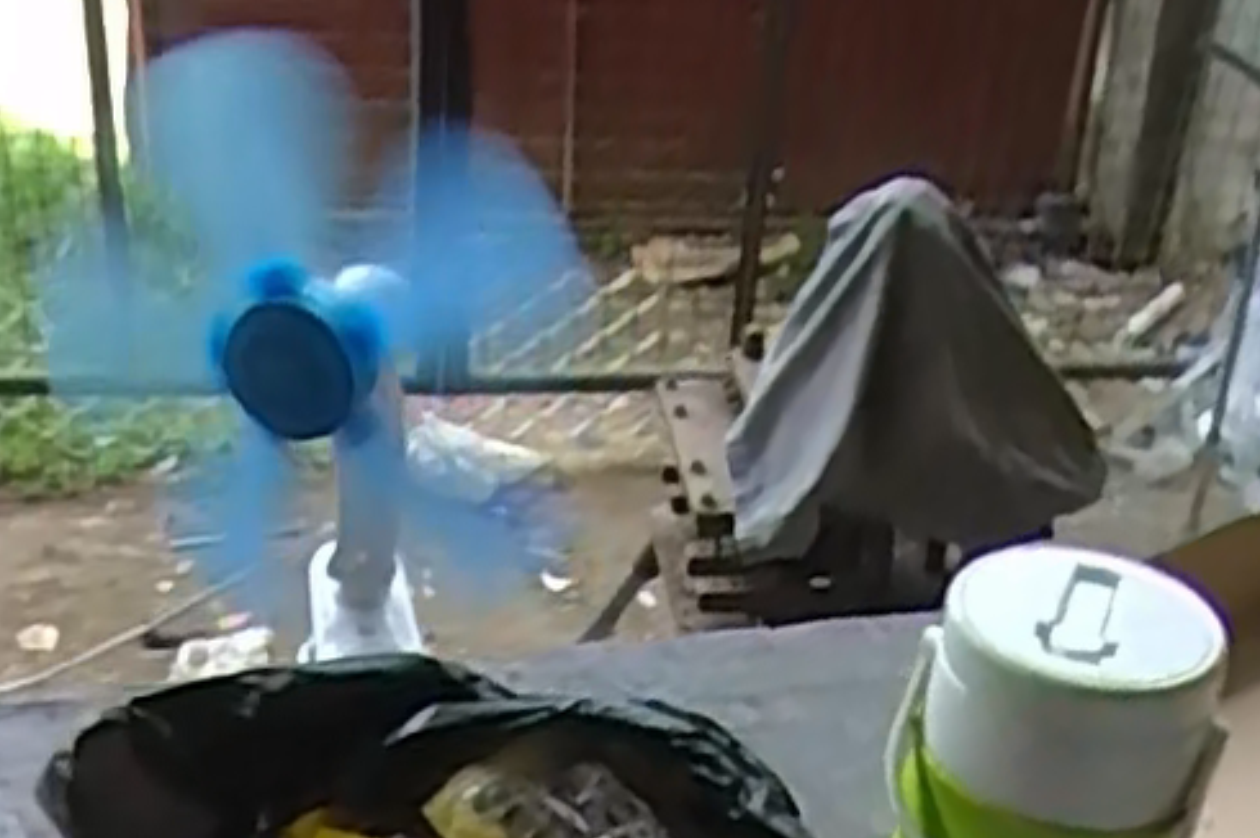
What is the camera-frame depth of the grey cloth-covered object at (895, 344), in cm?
133.2
